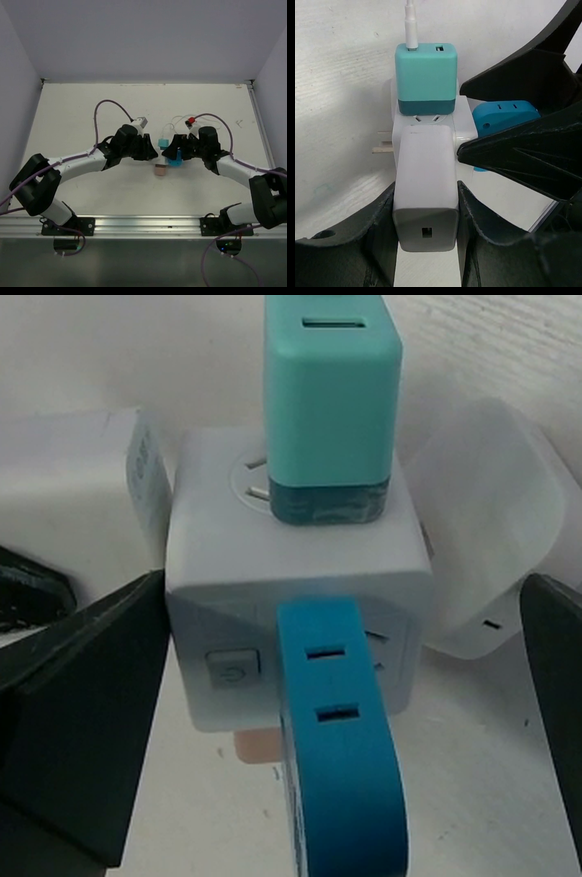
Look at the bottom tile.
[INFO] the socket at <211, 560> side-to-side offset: left: 1 inch
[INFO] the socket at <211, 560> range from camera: 5 inches
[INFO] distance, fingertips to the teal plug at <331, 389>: 2 inches
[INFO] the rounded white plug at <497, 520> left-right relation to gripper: right
